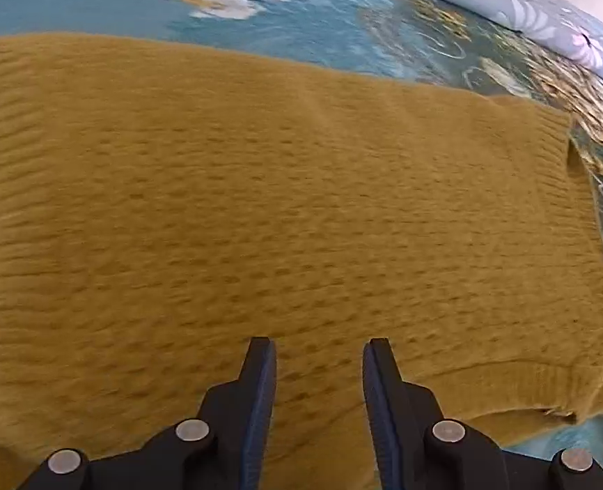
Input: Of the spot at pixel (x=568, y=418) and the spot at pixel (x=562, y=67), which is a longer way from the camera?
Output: The spot at pixel (x=562, y=67).
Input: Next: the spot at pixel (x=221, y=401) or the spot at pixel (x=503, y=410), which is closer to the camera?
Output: The spot at pixel (x=221, y=401).
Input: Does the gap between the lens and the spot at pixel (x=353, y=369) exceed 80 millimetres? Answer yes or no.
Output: Yes.
